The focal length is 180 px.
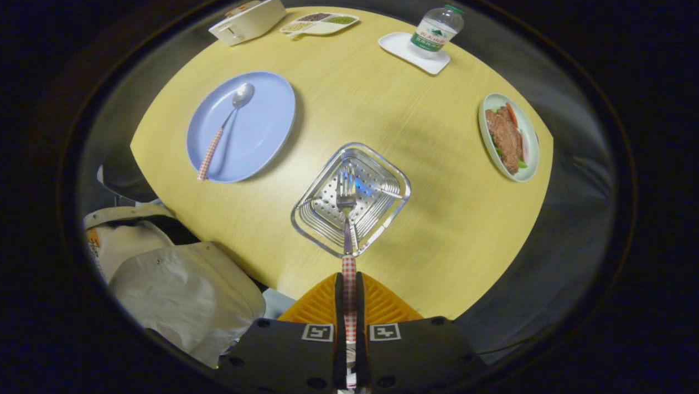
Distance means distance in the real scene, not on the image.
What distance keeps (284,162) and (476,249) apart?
0.377 metres

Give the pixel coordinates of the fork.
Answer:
(347,219)

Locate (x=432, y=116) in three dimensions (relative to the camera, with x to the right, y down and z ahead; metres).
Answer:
(0.134, -0.151, 0.246)

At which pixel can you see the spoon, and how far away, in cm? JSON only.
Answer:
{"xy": [223, 128], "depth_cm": 23.6}

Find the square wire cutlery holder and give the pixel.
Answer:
(380, 216)

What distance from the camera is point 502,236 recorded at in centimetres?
26.4

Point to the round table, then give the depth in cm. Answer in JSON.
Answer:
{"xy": [380, 97], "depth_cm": 24.3}

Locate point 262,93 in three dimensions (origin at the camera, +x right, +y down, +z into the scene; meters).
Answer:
(-0.144, -0.198, 0.228)

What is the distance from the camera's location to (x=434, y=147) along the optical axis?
25.2 cm

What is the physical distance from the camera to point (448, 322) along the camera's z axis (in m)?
0.058

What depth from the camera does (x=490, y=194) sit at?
10.11 inches

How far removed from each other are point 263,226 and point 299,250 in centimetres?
7.5

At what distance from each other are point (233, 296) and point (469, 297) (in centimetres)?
47.9

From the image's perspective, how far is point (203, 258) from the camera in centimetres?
21.4

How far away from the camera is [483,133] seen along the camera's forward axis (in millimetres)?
222

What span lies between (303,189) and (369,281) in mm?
182

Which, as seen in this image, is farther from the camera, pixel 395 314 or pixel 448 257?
pixel 448 257

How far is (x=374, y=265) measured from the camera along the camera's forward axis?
0.893ft

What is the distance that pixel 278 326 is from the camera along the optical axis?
0.198 ft

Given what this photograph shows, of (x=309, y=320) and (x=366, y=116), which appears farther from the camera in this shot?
(x=366, y=116)

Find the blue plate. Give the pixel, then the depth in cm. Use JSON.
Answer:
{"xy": [264, 126], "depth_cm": 24.0}
